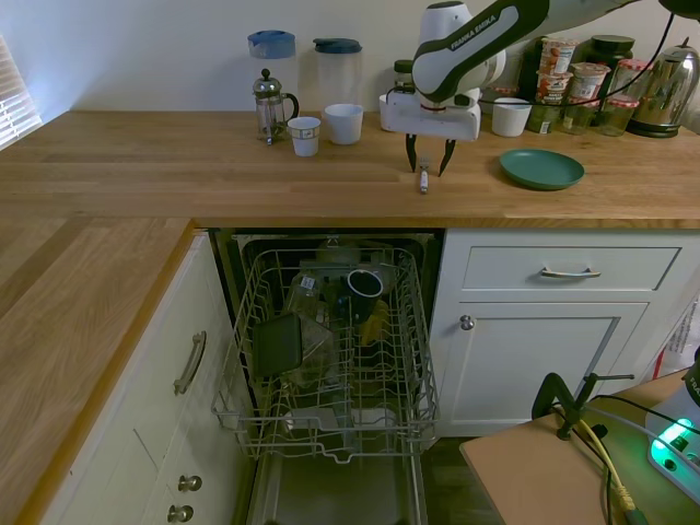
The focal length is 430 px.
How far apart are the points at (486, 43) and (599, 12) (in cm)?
14.4
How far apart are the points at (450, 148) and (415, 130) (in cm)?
8.6
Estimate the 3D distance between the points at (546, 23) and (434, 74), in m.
0.179
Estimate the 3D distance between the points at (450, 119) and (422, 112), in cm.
6.0
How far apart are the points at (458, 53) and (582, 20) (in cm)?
16.9
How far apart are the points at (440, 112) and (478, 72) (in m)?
0.158
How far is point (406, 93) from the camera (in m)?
0.914
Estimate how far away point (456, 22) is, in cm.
76.2
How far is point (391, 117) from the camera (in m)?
0.944
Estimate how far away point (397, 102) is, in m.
0.917
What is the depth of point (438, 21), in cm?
77.1
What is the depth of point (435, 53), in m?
0.698
